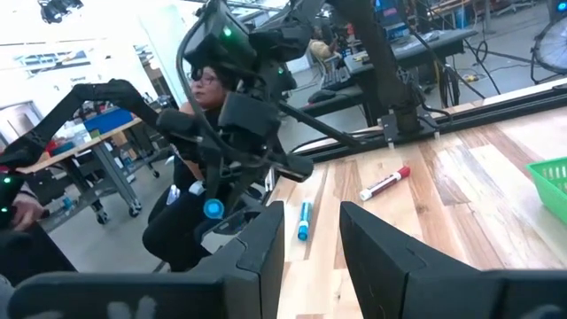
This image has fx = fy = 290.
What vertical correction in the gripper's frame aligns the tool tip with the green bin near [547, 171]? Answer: down: 9.4 cm
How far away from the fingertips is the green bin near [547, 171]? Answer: 44.7 cm
